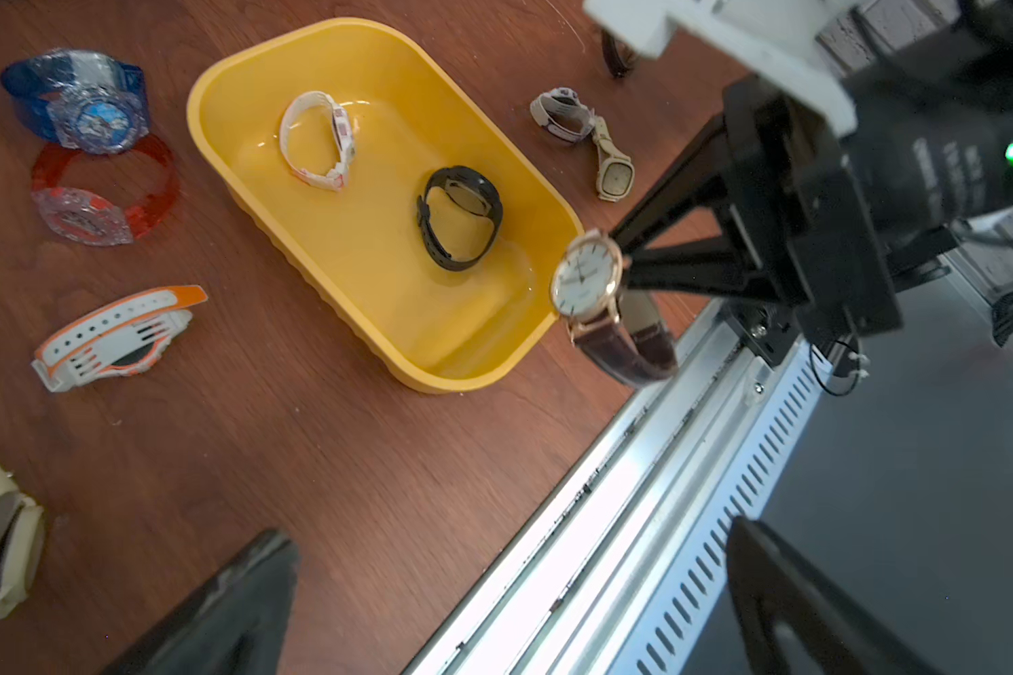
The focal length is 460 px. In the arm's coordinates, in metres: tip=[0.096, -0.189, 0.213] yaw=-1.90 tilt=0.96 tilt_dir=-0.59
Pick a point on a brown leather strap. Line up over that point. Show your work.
Brown leather strap: at (637, 357)
Where the gripper would land: (396, 515)
Error right in the image ≈ 0.072 m
Error up in the image ≈ 0.057 m
Image right, in the arm's axes = (cos(yaw), sin(yaw)) = (cos(-1.90), sin(-1.90)) = (-0.323, -0.946)
Image up, in the arm's axes = (-sin(yaw), cos(yaw)) = (0.946, -0.323)
Move = error right × image right + error up × image up = 0.072 × (-0.323, -0.946) + 0.057 × (0.946, -0.323) = (0.031, -0.087) m
Goal = tip + move = (0.096, -0.189) + (0.031, -0.087) = (0.127, -0.276) m
Length of the move = √(0.031² + (-0.087)²) = 0.092 m
Lined up before the move (within 0.02 m)? 0.092 ≥ 0.02, so no
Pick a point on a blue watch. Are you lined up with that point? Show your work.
Blue watch: at (75, 93)
Where the gripper would land: (396, 515)
Error right in the image ≈ -0.199 m
Error up in the image ≈ 0.194 m
Image right, in the arm's axes = (cos(yaw), sin(yaw)) = (cos(-1.90), sin(-1.90)) = (-0.323, -0.946)
Image up, in the arm's axes = (-sin(yaw), cos(yaw)) = (0.946, -0.323)
Move = error right × image right + error up × image up = -0.199 × (-0.323, -0.946) + 0.194 × (0.946, -0.323) = (0.248, 0.126) m
Goal = tip + move = (0.096, -0.189) + (0.248, 0.126) = (0.344, -0.063) m
Length of the move = √(0.248² + 0.126²) = 0.278 m
Lined up (within 0.02 m)? 0.278 ≥ 0.02, so no
